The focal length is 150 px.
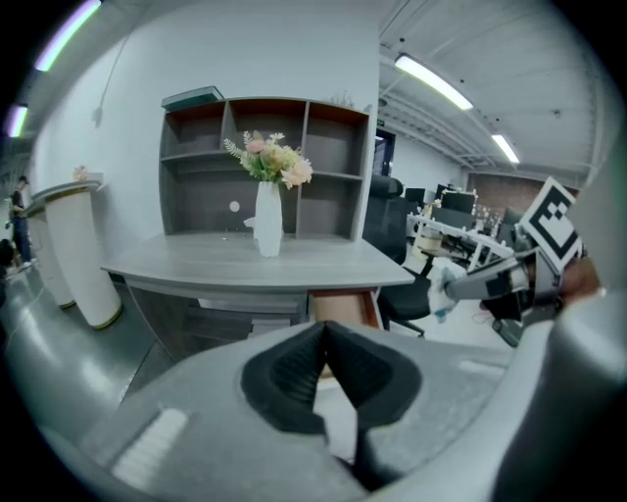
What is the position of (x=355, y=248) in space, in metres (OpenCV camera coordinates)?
(0.143, -0.001, 0.559)

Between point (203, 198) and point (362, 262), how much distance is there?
745 millimetres

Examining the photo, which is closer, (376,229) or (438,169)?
(376,229)

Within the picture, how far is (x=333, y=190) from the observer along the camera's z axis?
0.665m

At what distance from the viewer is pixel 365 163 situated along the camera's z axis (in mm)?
535

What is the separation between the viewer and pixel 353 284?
32.5 centimetres

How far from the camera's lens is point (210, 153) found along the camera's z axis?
41.9 cm

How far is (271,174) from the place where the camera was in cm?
32.8

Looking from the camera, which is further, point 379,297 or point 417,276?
point 417,276

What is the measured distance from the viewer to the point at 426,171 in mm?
3050

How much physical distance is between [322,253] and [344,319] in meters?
0.214

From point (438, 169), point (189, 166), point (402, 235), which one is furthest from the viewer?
point (438, 169)

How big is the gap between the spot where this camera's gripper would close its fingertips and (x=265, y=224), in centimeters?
33.3

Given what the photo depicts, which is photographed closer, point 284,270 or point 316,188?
point 284,270

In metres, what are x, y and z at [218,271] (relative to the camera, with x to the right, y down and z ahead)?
(-0.240, 0.054, 0.318)

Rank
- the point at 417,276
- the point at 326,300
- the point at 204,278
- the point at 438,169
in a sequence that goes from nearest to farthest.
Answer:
1. the point at 204,278
2. the point at 326,300
3. the point at 417,276
4. the point at 438,169

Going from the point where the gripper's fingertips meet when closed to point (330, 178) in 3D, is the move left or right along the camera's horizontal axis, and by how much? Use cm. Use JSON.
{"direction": "right", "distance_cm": 4.7}

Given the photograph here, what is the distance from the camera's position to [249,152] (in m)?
0.304

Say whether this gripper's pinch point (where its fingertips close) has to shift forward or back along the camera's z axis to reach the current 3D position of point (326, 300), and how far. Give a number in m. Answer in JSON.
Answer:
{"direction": "forward", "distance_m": 0.324}

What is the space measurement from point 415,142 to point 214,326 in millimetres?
4716

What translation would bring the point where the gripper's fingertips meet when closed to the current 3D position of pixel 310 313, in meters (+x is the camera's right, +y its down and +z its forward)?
(-0.028, 0.110, 0.247)

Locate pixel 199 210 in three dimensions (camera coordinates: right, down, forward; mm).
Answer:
(-570, -185, 589)

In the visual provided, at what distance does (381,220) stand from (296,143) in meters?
0.756

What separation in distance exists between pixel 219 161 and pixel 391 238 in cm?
113.7

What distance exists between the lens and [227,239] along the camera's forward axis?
524 mm

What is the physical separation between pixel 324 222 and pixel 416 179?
3762 millimetres

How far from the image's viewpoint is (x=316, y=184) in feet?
2.112
